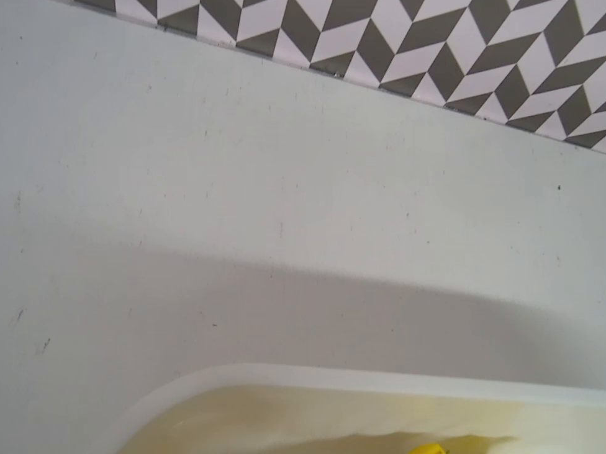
farther target (the surface at [320, 294], the surface at [341, 5]) - the surface at [341, 5]
range the surface at [295, 258] to the surface at [341, 5] - 14 centimetres
3D dist the surface at [253, 293] to the surface at [175, 147] - 9 centimetres
the surface at [295, 258] observed depth - 21 centimetres
greater camera distance (the surface at [377, 20], the surface at [253, 293]) - the surface at [377, 20]
